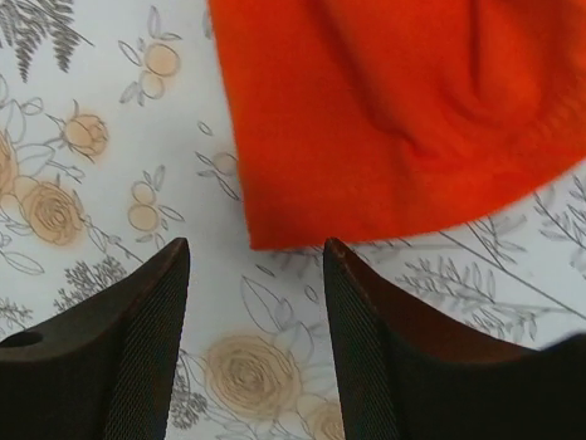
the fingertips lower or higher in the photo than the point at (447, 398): higher
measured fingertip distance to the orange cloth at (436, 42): 0.08 m
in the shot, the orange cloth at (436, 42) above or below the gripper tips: above
